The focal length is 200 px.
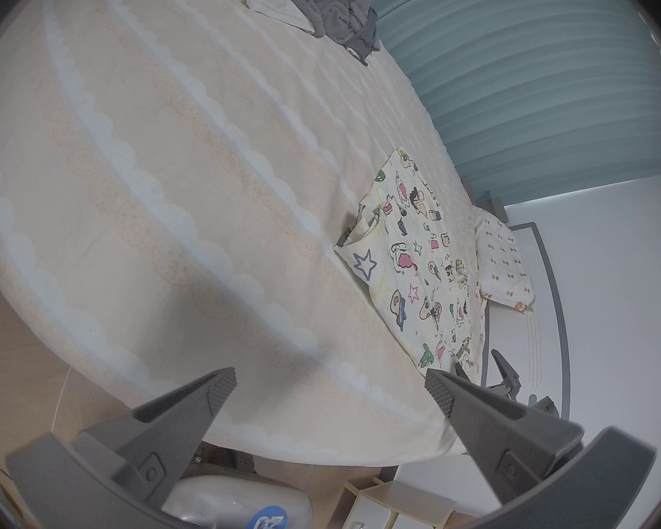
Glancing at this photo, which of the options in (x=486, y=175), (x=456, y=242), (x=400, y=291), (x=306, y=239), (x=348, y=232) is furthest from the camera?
(x=486, y=175)

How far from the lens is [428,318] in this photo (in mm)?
285

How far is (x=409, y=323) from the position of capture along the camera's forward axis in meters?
0.250

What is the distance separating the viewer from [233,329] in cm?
11.1

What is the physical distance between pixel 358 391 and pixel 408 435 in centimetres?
17.2

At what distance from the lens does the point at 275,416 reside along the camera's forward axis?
11.7 centimetres

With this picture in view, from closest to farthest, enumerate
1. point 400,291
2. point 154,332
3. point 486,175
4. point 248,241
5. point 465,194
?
point 154,332
point 248,241
point 400,291
point 465,194
point 486,175

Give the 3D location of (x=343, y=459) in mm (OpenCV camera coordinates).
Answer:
(13, 193, 149)

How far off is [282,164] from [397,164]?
0.816 ft

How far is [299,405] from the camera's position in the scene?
0.131 m

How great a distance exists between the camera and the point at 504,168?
3.941 ft

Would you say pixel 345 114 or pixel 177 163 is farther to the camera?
pixel 345 114

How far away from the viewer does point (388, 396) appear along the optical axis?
0.208 metres

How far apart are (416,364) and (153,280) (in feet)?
1.023

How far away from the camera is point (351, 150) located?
0.238 meters

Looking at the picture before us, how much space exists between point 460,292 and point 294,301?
1.630ft

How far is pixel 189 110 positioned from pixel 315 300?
6.82 inches

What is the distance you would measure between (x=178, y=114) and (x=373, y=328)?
0.826ft

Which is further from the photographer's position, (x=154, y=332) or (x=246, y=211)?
(x=246, y=211)

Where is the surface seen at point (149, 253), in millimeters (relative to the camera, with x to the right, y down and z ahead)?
(-95, -7, 84)

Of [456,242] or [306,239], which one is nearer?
[306,239]

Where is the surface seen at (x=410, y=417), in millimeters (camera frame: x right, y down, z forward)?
(119, 224, 240)

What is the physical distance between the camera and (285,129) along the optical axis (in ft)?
0.552
